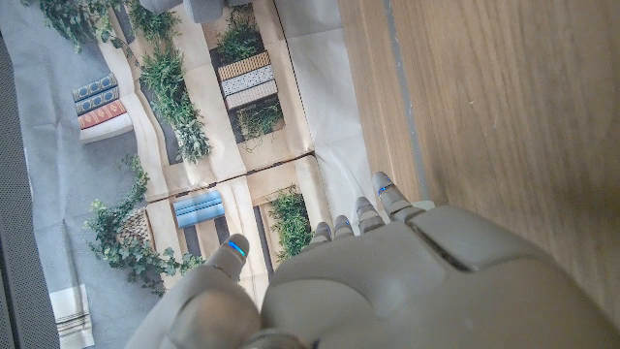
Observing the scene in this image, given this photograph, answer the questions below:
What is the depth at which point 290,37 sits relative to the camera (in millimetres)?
502

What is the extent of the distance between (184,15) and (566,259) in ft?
2.298

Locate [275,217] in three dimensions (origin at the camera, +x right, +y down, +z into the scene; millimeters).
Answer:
(-87, 73, 528)

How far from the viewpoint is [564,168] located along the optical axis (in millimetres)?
94

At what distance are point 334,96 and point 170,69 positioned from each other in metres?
0.397

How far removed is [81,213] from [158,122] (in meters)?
0.273

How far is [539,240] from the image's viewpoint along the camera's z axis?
11.3 cm

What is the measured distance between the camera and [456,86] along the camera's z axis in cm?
15.4

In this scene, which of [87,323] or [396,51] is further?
[87,323]

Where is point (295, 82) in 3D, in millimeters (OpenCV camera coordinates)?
(-36, -223, 508)

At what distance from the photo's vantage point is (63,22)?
52.5 cm

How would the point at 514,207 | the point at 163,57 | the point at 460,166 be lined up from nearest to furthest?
the point at 514,207 < the point at 460,166 < the point at 163,57

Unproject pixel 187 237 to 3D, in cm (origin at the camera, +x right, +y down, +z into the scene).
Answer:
(-31.4, 12.0, 54.6)

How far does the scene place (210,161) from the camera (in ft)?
1.785

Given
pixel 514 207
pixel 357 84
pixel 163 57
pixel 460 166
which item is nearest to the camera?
pixel 514 207

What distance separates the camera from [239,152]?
0.533 m

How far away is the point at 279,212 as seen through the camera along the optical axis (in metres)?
0.528

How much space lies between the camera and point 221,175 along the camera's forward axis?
1.804 ft

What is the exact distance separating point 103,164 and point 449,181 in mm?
741

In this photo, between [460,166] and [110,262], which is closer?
[460,166]

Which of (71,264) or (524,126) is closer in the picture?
(524,126)

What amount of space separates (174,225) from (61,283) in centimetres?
28.7

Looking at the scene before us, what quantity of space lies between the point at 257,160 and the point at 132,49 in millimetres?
383
